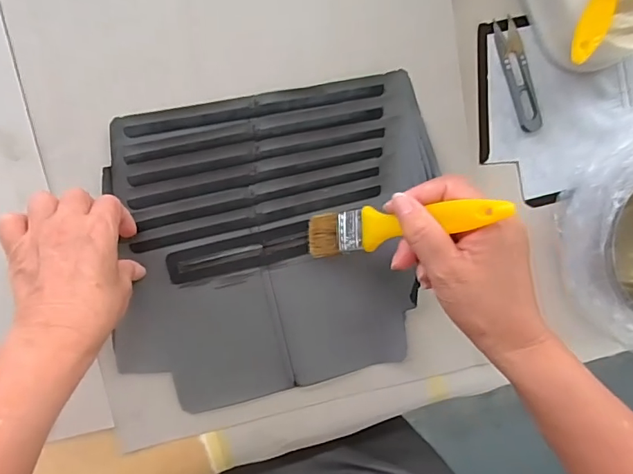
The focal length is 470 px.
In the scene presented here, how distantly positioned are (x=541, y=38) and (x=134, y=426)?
0.502m

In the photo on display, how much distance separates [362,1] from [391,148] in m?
0.126

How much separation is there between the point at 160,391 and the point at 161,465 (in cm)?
7.7

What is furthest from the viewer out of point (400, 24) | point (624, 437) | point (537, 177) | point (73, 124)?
point (537, 177)

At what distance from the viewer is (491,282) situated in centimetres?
30.4

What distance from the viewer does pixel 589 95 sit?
0.458 meters

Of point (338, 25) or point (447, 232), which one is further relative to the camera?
point (338, 25)

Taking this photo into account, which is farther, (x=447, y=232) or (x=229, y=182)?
(x=229, y=182)

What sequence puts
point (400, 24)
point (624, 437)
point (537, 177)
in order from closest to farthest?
point (624, 437) → point (400, 24) → point (537, 177)

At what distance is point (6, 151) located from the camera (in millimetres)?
370

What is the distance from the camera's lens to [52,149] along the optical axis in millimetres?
376

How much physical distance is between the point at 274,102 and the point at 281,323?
0.643 feet

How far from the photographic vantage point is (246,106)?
40.3 centimetres

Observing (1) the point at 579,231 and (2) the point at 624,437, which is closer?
(2) the point at 624,437

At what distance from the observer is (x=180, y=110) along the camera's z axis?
398 mm

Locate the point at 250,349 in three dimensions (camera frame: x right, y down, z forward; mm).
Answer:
(-61, 104, 431)

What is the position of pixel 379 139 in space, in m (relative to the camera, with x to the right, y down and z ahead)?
(0.056, -0.088, 0.429)

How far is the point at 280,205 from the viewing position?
413 mm

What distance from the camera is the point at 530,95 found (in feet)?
1.458

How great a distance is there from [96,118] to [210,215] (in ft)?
0.406

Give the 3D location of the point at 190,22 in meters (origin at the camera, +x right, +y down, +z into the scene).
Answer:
(-0.106, -0.181, 0.390)

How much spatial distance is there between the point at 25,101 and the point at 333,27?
10.34 inches

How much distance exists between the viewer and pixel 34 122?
1.215 ft
